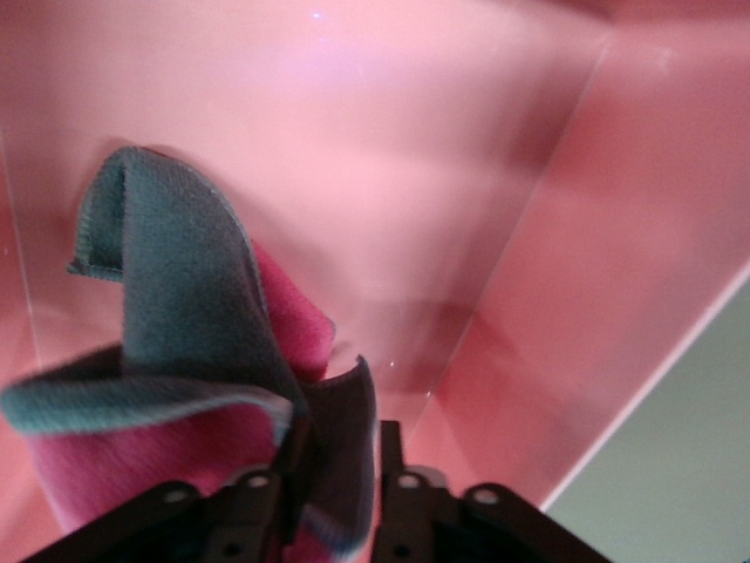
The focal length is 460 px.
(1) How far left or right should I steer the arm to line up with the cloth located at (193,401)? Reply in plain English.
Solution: The lateral offset of the cloth located at (193,401) from the gripper fingertips is 5 cm to the left.
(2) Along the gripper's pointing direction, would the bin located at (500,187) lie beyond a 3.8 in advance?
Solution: no
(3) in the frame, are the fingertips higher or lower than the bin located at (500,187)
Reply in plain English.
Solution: The fingertips are lower in the frame.
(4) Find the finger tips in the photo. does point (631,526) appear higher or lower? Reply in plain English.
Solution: In the photo, point (631,526) appears lower than the finger tips.
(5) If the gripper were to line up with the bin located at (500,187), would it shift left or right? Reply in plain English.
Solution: From the hand's current position, the bin located at (500,187) is to the right.
